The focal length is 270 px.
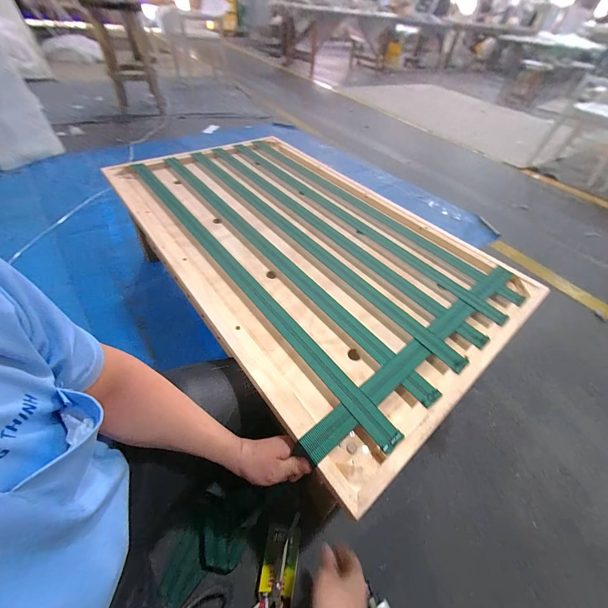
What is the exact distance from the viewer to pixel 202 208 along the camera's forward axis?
86.0cm

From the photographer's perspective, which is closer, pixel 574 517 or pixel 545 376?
pixel 574 517

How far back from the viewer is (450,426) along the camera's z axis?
796mm

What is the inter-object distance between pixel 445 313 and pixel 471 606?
2.078ft

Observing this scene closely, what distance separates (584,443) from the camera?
791mm

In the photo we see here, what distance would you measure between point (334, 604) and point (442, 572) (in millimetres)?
430

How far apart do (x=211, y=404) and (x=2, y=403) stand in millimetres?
343

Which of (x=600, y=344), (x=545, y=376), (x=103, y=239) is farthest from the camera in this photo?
(x=103, y=239)

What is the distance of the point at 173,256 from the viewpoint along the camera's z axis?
680mm

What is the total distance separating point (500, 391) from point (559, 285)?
888 millimetres

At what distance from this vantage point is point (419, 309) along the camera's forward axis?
626 millimetres

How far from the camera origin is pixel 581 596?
0.592m

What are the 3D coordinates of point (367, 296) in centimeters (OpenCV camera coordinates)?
(15.5, -1.8, 65.3)

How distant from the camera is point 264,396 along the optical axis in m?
0.457

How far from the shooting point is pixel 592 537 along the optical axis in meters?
0.662

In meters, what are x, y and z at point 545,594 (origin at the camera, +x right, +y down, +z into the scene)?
(0.539, 0.649, 0.595)

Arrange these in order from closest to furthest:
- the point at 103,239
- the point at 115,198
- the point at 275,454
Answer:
1. the point at 275,454
2. the point at 103,239
3. the point at 115,198

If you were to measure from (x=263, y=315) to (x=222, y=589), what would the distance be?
56.4cm

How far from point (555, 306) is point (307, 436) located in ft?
3.983

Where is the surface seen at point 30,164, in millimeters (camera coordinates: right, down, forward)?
(-1655, -843, 1609)

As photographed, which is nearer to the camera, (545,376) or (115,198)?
(545,376)

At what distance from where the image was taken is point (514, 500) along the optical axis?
0.707 metres

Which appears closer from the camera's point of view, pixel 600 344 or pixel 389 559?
pixel 389 559
